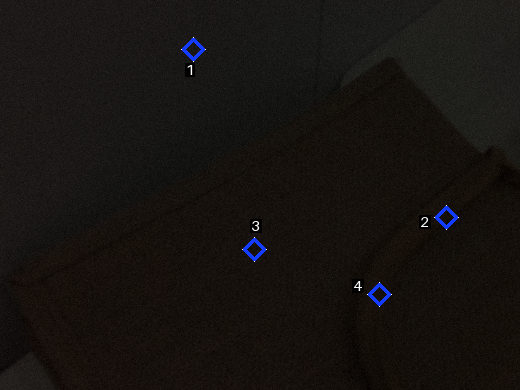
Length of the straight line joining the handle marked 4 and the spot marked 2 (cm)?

6.2 cm.

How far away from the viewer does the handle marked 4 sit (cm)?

26.2 cm.

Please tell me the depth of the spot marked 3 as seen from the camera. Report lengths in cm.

28.2 cm.

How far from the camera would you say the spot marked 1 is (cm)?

29.0 cm.

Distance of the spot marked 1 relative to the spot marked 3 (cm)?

10.7 cm.

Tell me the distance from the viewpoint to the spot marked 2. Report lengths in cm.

29.3 cm.

